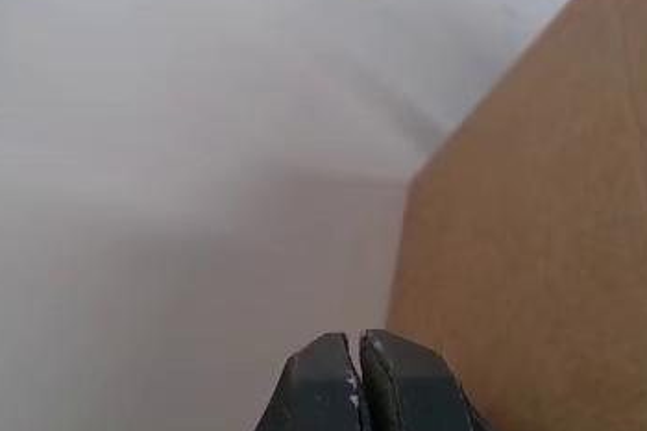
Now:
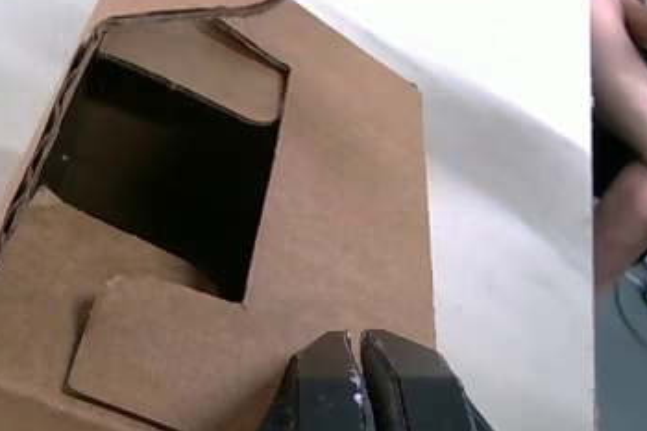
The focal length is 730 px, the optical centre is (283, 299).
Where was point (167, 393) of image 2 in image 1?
out of view
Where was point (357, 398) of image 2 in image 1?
on the gripper
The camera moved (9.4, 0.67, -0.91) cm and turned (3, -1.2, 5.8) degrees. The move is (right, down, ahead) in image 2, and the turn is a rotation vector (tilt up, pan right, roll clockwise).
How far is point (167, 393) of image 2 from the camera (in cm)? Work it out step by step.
Same point in image 1: out of view, so can't triangulate
Estimated depth ≈ 8.8 cm
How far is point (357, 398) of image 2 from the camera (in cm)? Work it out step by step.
Same point in image 1: it moves with the camera, so can't triangulate
Estimated depth ≈ 7.5 cm
